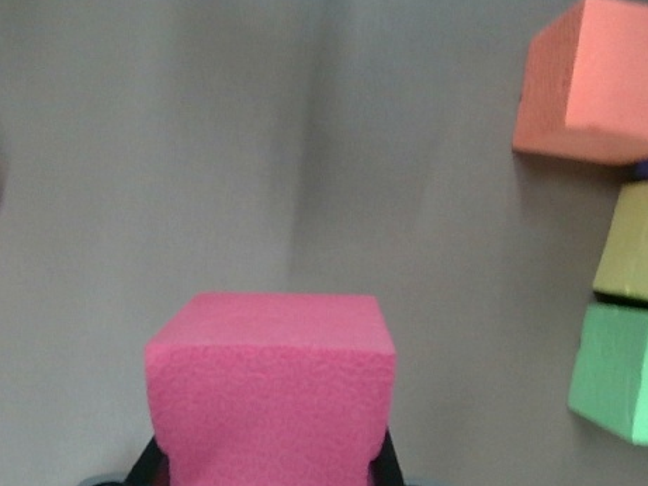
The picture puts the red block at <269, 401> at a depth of 0.128 meters.
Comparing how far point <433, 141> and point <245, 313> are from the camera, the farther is point <433, 141>.
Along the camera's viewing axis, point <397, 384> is 0.305 meters out.
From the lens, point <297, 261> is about 0.302 meters away.
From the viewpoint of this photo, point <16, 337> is 0.297 meters away.
